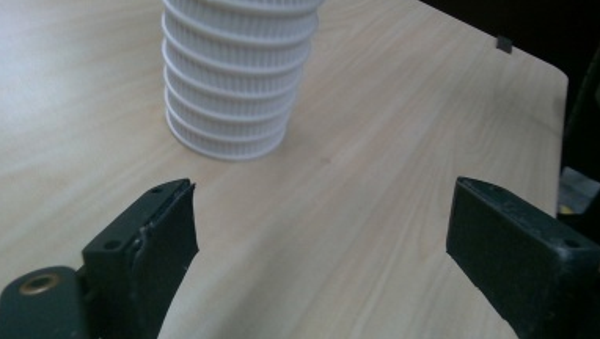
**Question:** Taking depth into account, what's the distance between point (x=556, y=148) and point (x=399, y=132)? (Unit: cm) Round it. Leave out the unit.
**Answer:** 17

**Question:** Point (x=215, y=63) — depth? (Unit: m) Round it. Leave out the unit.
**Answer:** 0.15

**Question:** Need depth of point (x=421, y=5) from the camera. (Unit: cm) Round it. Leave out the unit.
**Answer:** 51

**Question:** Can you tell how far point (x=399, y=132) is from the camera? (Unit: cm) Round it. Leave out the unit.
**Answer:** 27

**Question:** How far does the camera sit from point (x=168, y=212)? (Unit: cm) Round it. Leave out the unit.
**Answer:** 8

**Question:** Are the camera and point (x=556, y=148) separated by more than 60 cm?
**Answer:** no

